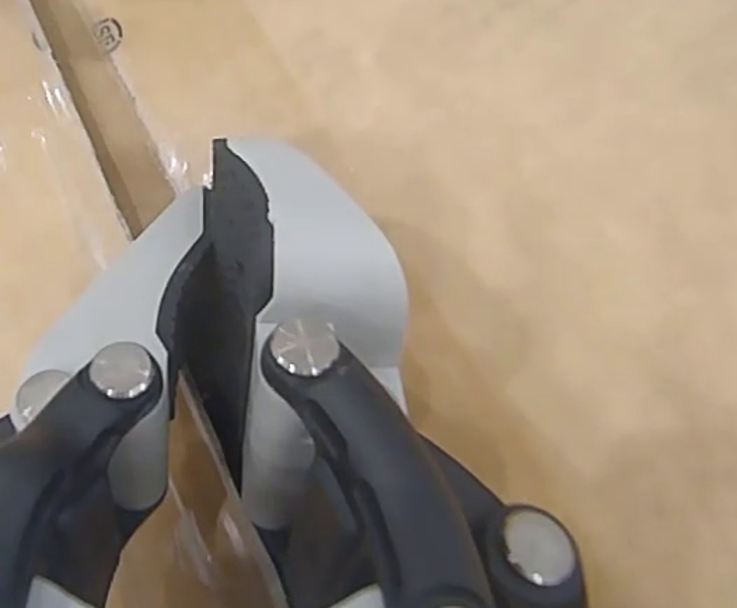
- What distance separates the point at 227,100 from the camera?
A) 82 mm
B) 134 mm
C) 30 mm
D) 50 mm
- B
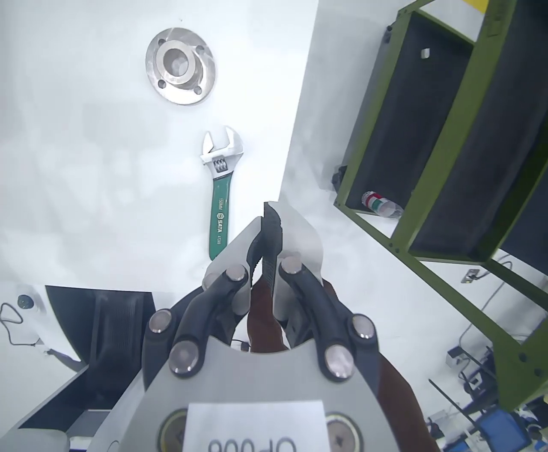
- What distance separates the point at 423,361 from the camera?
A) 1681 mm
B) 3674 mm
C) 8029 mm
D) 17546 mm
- A
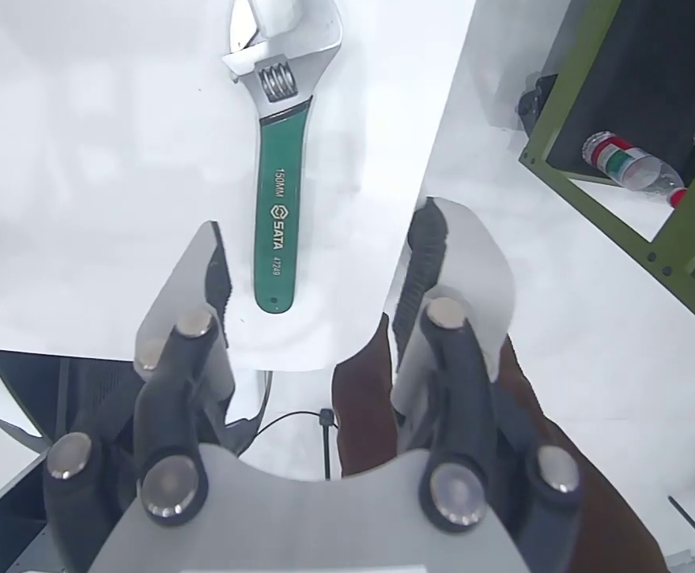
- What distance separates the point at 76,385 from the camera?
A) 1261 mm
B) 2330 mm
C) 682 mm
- C
